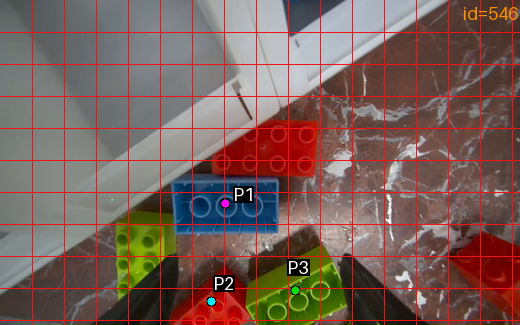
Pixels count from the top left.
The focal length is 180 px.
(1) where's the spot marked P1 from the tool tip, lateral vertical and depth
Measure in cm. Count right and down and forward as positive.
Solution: -2.0, -1.4, 3.1
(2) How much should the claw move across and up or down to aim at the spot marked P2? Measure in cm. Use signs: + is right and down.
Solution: -3.2, 4.8
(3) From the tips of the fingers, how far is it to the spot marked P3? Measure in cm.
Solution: 4.7
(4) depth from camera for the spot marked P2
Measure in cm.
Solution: 12.4
